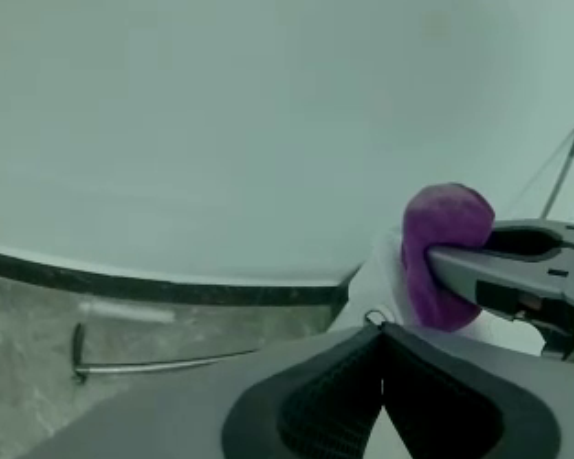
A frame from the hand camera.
The camera sees point (391, 6) at a depth of 29.0 cm.
The depth of point (554, 149) is 50.0 cm.
The distance from the camera to point (532, 289) is 10.8 cm.
The distance between the lens and point (314, 100) is 39.0 cm.
In camera coordinates, point (314, 263) has a depth of 67.5 cm.
Measured from the camera, the farther of point (178, 219) and point (230, 267) is point (230, 267).
Going straight from point (391, 6) to point (230, 267) covers 58.2 cm.
Point (314, 263) lies at a distance from point (314, 100) of about 39.8 cm.
